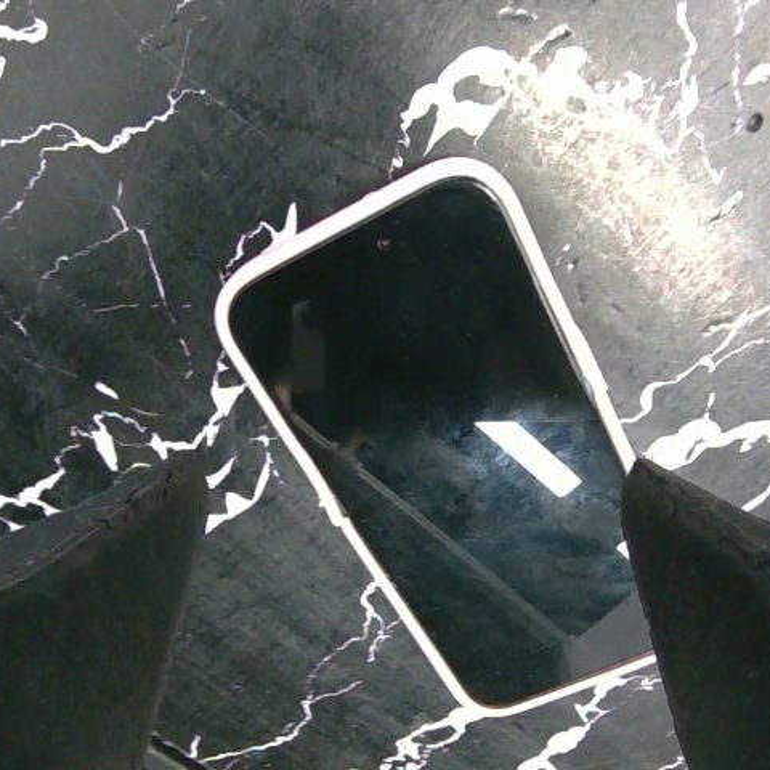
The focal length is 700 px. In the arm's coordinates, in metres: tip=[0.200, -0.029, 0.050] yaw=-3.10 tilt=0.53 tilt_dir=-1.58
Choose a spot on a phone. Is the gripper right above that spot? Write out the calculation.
Phone: pixel (429, 433)
Where the gripper would land: (409, 416)
Offset right in the picture ≈ 0.005 m
Offset up in the picture ≈ -0.005 m
Picture right, in the arm's axes = (cos(yaw), sin(yaw)) = (cos(-3.10), sin(-3.10)) = (-0.999, -0.042)
Picture up, in the arm's axes = (-sin(yaw), cos(yaw)) = (0.042, -0.999)
Move = offset right × picture right + offset up × picture up = 0.005 × (-0.999, -0.042) + (-0.005) × (0.042, -0.999) = (-0.005, 0.005) m
New position = tip + move = (0.200, -0.029) + (-0.005, 0.005) = (0.195, -0.024) m
Distance to move = √((-0.005)² + 0.005²) = 0.007 m
Lined up (within 0.02 m)? 0.007 < 0.02, so yes
